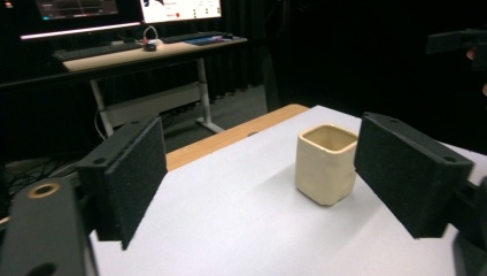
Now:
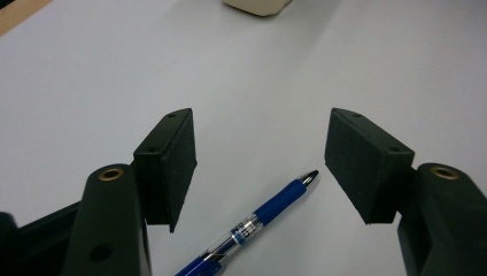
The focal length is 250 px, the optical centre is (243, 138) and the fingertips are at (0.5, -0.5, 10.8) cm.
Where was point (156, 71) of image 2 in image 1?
[245, 222]
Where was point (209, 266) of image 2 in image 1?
out of view
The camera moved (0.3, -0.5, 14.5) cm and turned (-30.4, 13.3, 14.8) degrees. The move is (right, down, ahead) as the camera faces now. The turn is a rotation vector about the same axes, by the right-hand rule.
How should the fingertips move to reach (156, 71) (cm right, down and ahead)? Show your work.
Same point in image 1: (245, 222)
Lens distortion: small
Without the rotation = (245, 222) rotated by (30.4, -13.3, -14.8) degrees = (190, 91)
Shift in x = 190 - 156 = 34 px
Pixels from centre = 190 - 243 = -53 px
Depth = (focal length * move right - pixels from centre * move ahead) / shift = (250 * 0.3 - (-53) * 14.5) / 34 = (75 - (-768.5)) / 34 = 843.5 / 34 = 24.8 cm
Right of the camera = (x - centre x) * depth / focal length = (156 - 243) * 24.8 / 250 = -8.6 cm
Down from the camera = (y - centre y) * depth / focal length = (71 - 138) * 24.8 / 250 = -6.6 cm
Offset = (right, down, depth) - fingertips = (-8.6, -6.6, 24.8) - (0.5, -0.5, 10.8) = (-9.1, -6.1, 14.0) cm
Between the fingers? no
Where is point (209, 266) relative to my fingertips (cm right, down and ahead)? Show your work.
Same point in image 1: out of view, so can't triangulate
Depth ~ 15.2 cm
Right of the camera = (x - centre x) * depth / focal length = (209 - 243) * 15.2 / 250 = -2.1 cm
Down from the camera = (y - centre y) * depth / focal length = (266 - 138) * 15.2 / 250 = 7.8 cm
Offset = (right, down, depth) - fingertips = (-2.1, 7.8, 15.2) - (0.5, -0.5, 10.8) = (-2.6, 8.3, 4.4) cm
Between the fingers? no
